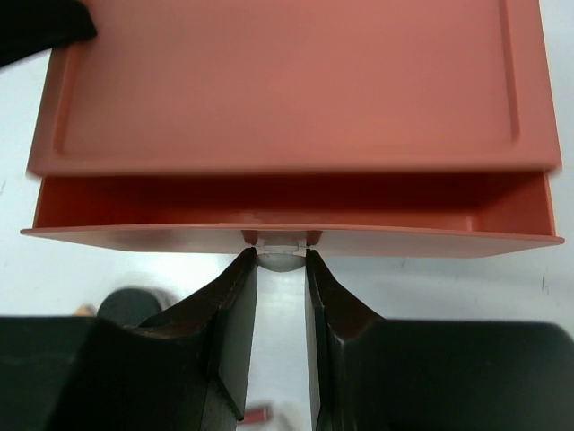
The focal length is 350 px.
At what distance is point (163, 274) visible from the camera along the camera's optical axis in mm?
344

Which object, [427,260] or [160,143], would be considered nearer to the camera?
[160,143]

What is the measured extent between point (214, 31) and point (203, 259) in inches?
9.66

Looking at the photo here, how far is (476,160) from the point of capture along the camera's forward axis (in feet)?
0.36

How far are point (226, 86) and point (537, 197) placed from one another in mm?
114

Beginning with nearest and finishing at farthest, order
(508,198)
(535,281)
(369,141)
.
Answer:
(369,141) → (508,198) → (535,281)

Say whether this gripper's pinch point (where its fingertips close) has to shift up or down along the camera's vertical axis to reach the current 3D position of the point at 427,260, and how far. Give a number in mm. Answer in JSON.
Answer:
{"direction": "down", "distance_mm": 24}

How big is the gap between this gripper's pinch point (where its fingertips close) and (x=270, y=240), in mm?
22

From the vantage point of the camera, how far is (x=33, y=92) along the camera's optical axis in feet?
1.37

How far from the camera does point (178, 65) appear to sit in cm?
13.2

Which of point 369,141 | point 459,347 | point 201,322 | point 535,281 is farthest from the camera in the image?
point 535,281

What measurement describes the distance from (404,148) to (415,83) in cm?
2.3

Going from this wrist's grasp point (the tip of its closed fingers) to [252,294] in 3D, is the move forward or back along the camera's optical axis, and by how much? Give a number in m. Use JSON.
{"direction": "back", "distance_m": 0.020}

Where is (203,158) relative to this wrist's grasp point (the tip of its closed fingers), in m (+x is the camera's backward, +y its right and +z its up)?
(0.027, -0.026, 0.038)

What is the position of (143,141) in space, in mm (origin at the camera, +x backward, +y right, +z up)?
(-127, -55, 26)

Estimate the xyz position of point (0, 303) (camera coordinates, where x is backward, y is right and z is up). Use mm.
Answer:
(-361, -305, -94)

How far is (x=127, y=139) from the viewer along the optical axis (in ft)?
0.42

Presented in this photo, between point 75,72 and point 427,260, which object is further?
point 427,260

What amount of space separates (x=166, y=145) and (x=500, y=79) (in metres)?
0.12

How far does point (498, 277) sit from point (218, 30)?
0.29m

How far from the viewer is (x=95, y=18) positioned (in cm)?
14.3

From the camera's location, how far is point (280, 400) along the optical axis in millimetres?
304

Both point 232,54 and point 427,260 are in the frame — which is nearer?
point 232,54

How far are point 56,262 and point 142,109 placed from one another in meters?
0.31

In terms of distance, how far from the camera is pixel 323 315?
0.08 meters

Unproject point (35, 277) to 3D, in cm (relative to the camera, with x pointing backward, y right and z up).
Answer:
(-36.2, -27.0, -6.7)

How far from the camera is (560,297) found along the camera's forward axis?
0.958 feet
